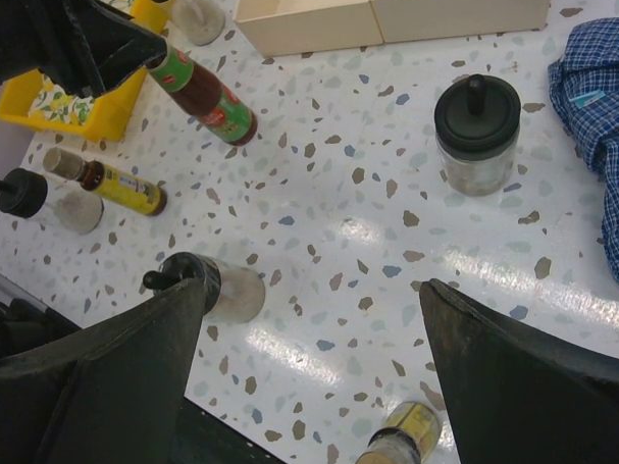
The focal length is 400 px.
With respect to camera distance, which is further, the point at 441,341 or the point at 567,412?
the point at 441,341

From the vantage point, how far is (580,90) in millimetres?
337

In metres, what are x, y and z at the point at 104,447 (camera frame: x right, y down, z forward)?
(-0.041, 0.043, 0.079)

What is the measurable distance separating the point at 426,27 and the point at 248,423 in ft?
1.538

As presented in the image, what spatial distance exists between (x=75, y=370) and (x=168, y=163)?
1.747 ft

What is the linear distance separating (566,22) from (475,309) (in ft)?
1.411

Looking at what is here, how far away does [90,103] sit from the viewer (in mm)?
623

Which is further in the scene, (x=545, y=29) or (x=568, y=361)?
(x=545, y=29)

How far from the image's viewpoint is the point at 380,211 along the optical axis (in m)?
0.427

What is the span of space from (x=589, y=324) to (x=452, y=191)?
167mm

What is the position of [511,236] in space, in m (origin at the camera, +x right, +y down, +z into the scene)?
(0.189, 0.004, 0.371)

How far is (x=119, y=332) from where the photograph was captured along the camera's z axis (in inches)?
3.54

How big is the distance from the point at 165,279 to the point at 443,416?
27.7 centimetres

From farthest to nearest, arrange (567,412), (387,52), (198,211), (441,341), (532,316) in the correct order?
(198,211), (387,52), (532,316), (441,341), (567,412)

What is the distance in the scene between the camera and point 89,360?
0.243 ft

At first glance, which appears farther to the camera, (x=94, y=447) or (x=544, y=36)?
(x=544, y=36)

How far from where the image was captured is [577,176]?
361 millimetres

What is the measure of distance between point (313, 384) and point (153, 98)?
47.7 centimetres

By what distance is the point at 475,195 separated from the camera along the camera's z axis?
0.389 meters

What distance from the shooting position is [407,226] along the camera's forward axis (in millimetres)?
412

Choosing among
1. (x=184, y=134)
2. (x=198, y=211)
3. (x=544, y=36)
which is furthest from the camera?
(x=184, y=134)

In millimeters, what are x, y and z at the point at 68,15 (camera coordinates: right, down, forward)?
(-168, -151, 280)

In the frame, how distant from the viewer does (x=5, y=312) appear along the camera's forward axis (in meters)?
0.602
